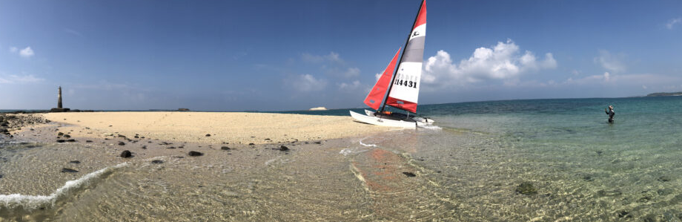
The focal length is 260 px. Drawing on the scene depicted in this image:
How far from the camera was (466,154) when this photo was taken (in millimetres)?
9543

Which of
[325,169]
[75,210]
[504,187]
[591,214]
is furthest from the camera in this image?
[325,169]

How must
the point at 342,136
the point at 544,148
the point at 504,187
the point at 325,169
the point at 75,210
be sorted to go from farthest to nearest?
the point at 342,136 > the point at 544,148 > the point at 325,169 > the point at 504,187 > the point at 75,210

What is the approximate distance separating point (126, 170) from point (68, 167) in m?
1.18

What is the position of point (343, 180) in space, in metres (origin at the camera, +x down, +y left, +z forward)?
(1.62, -0.05, 6.09)

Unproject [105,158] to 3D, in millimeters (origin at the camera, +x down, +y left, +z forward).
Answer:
(1287, 6378, 6878)

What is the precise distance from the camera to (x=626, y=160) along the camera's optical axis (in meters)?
8.27

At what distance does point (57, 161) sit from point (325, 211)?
6.79 m

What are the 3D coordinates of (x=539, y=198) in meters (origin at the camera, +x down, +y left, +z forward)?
(1.64, -3.72, 5.06)

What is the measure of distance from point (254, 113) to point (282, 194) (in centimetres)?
2935

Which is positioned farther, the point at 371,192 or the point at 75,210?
the point at 371,192

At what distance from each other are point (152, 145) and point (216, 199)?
7.58 metres

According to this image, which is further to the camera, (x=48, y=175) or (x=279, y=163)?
(x=279, y=163)

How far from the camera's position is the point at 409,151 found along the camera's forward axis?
413 inches

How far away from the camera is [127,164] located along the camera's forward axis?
6.47 meters

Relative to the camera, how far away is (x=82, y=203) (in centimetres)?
393

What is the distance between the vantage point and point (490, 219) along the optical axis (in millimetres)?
4165

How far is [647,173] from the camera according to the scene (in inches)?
265

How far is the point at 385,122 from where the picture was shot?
23.6 metres

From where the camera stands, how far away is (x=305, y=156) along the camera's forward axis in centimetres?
908

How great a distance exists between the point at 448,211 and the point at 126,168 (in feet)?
23.2

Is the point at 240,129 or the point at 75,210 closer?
the point at 75,210

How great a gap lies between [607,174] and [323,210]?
24.2ft
